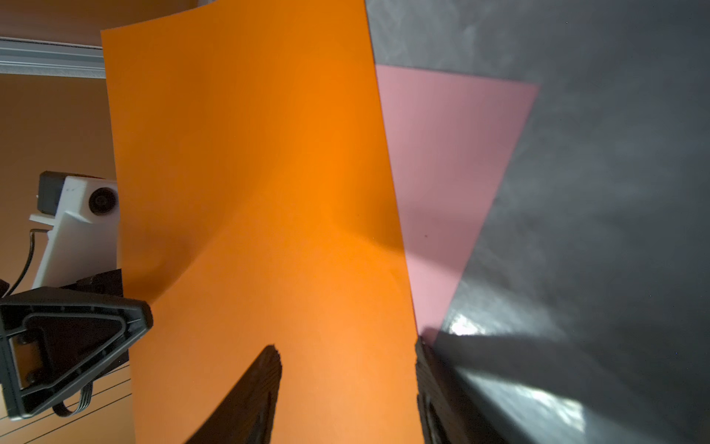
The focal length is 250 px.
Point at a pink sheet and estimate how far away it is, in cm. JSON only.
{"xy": [455, 119], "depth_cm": 6.9}
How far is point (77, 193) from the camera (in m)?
0.181
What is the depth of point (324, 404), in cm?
12.9
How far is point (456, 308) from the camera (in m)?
0.081
